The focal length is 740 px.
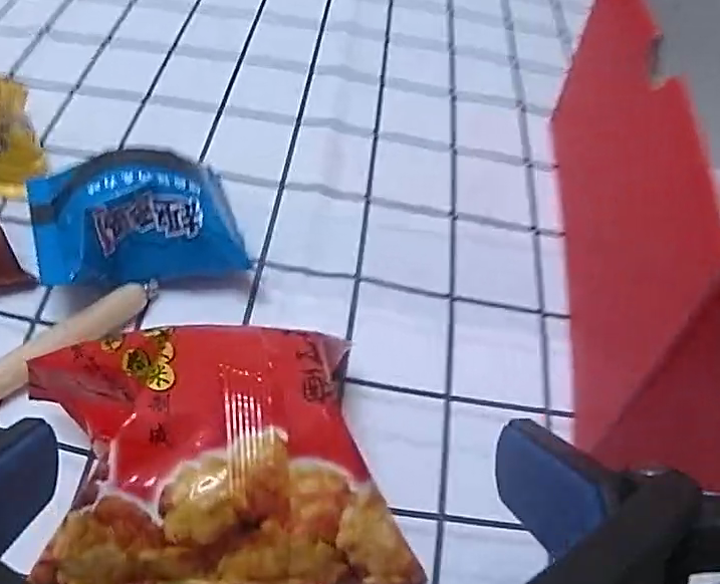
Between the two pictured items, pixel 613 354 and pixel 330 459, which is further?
pixel 613 354

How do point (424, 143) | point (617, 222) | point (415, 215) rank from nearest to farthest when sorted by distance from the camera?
point (617, 222)
point (415, 215)
point (424, 143)

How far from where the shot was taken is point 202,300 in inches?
10.70

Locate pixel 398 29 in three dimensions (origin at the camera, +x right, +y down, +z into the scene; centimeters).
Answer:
(2.4, -15.3, 41.9)

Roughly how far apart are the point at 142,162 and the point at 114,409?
0.337ft

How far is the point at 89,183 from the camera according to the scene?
249mm

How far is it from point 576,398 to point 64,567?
0.604 feet

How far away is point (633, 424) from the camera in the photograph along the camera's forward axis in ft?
0.732

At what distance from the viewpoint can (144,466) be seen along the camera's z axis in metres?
0.168

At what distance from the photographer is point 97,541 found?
16.2 cm

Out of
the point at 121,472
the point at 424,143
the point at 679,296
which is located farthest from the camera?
the point at 424,143

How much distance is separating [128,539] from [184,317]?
114 mm

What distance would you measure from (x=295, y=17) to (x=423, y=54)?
0.078 m

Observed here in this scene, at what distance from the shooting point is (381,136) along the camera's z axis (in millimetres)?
351

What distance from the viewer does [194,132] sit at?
0.333 m

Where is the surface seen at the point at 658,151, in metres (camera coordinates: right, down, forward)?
(0.099, -0.045, 0.231)

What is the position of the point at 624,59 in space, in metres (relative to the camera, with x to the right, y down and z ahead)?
(0.106, -0.090, 0.273)

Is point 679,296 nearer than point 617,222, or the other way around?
point 679,296

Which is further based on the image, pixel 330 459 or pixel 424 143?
pixel 424 143

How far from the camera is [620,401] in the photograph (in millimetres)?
223

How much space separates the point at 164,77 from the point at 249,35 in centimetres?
6.1

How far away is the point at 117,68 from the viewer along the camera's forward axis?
1.173 ft
